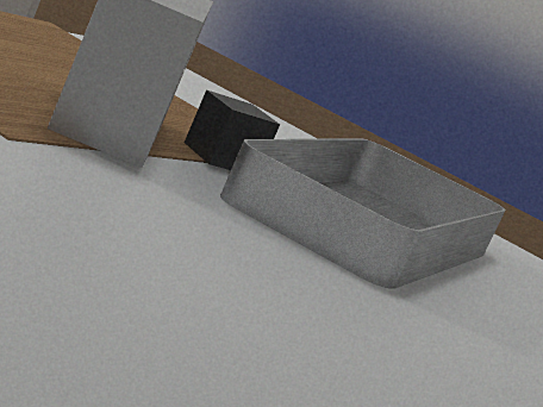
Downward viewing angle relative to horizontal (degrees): 13
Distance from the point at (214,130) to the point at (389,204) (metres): 0.171
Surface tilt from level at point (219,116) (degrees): 90
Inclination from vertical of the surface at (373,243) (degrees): 0
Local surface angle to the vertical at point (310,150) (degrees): 0
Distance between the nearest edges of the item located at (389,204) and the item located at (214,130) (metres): 0.013
